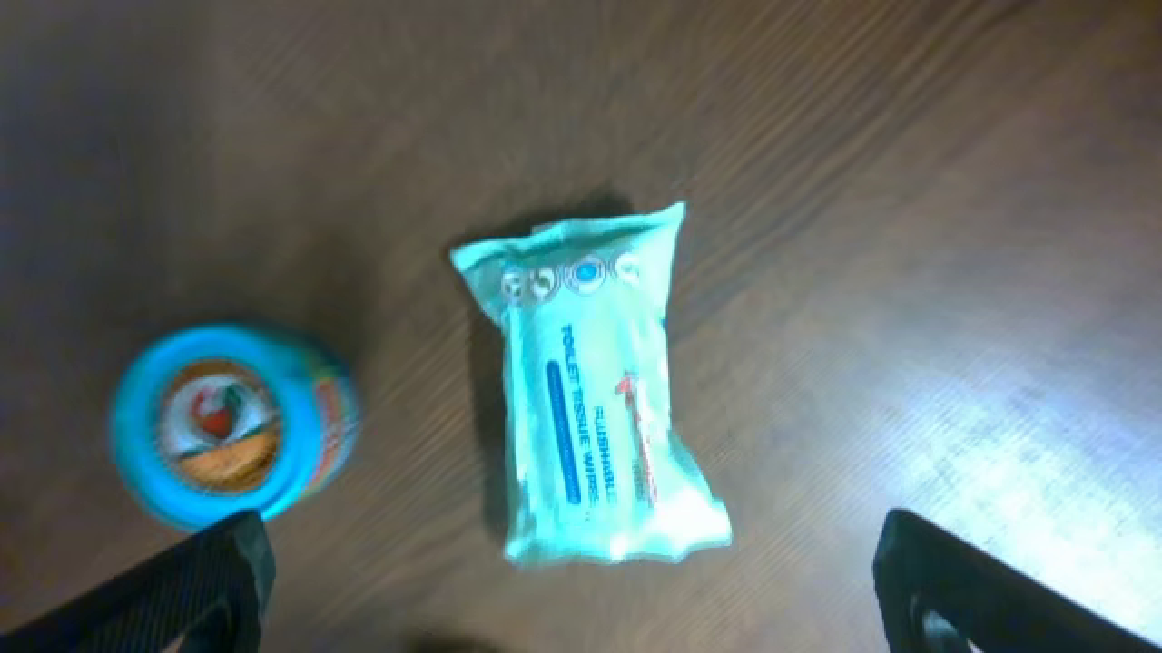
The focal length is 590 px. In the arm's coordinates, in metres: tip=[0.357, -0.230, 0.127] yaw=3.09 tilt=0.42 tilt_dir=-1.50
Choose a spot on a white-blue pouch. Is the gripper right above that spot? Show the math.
White-blue pouch: pixel (610, 501)
Going straight down, the gripper lands at: (592, 426)
Error right in the picture: about 0.006 m
Error up in the picture: about -0.026 m
Picture right, in the arm's axes = (cos(yaw), sin(yaw)) = (cos(3.09), sin(3.09)) = (-0.999, 0.052)
Picture up, in the arm's axes = (-sin(yaw), cos(yaw)) = (-0.052, -0.999)
Move = error right * picture right + error up * picture up = 0.006 * (-0.999, 0.052) + (-0.026) * (-0.052, -0.999) = (-0.005, 0.026) m
Goal = tip + move = (0.357, -0.230) + (-0.005, 0.026) = (0.352, -0.204) m
Distance to move = sqrt((-0.005)^2 + 0.026^2) = 0.026 m
Lined up (within 0.02 m)? 0.026 >= 0.02, so no
